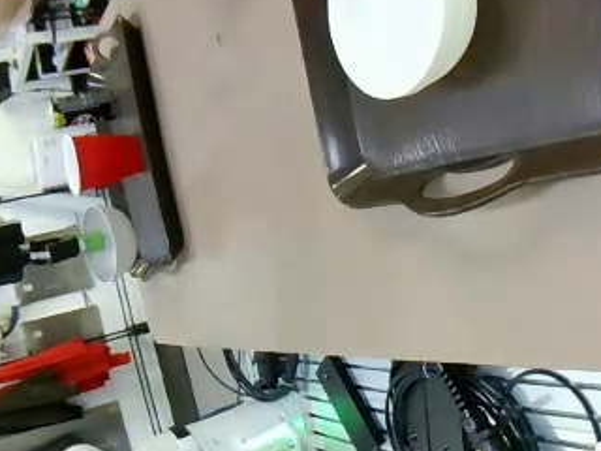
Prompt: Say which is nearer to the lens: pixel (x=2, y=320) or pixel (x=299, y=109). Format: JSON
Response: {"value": "pixel (x=299, y=109)"}

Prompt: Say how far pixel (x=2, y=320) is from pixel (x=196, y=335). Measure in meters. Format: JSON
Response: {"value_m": 3.52}

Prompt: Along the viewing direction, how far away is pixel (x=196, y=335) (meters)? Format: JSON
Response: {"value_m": 1.00}

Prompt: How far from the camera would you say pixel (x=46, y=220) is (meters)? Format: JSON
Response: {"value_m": 4.24}

